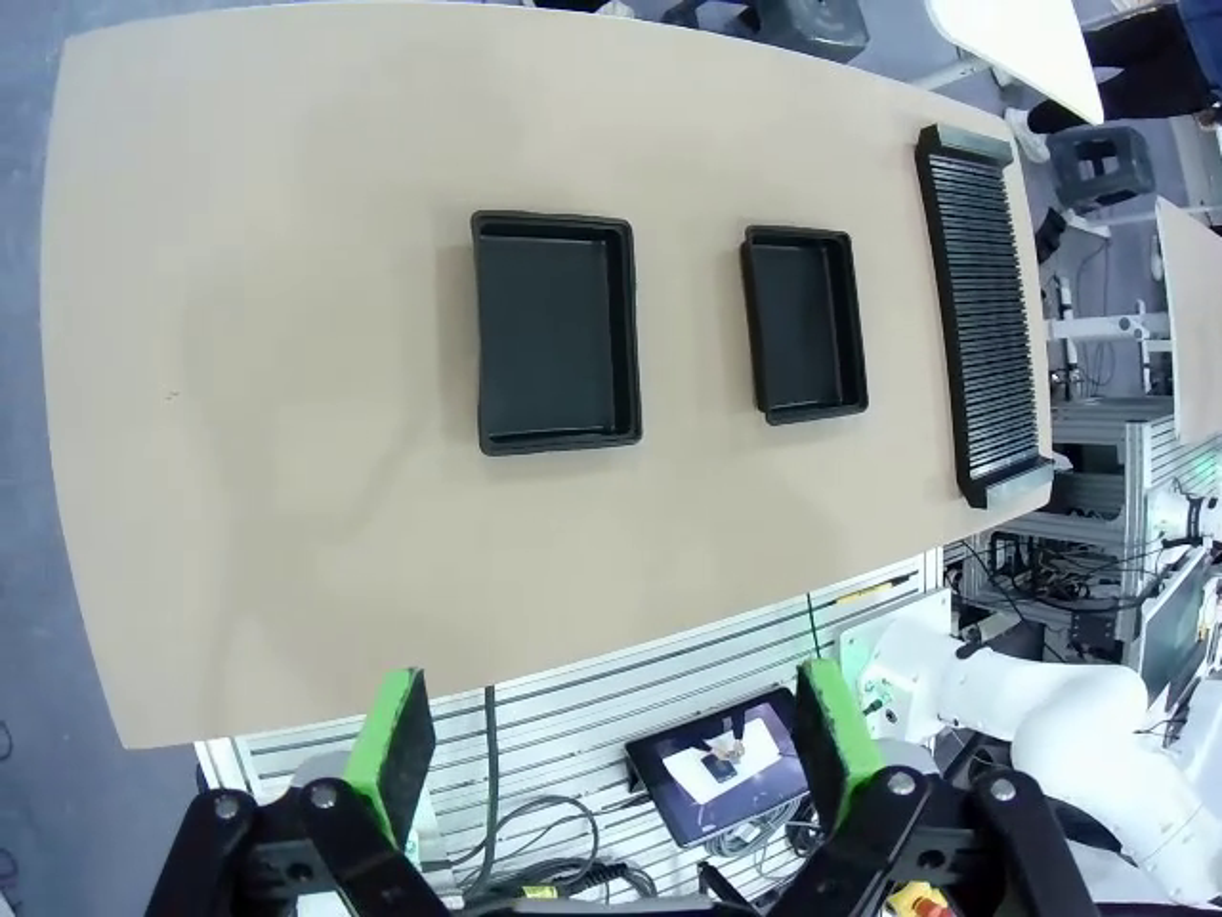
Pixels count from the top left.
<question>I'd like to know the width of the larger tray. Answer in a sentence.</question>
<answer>I'd estimate 5.2 inches.</answer>
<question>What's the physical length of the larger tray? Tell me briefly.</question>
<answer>About 7.5 inches.</answer>
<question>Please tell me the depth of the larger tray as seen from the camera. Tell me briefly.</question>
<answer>Around 22.2 inches.</answer>
